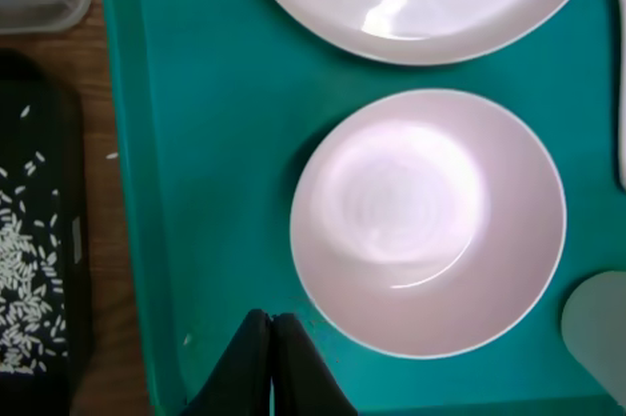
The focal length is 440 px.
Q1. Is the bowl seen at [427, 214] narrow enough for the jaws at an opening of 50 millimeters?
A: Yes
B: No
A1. B

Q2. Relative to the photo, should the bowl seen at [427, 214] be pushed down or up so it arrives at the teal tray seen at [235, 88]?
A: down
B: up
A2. B

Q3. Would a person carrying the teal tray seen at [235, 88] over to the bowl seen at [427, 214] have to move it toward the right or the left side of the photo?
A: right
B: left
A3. A

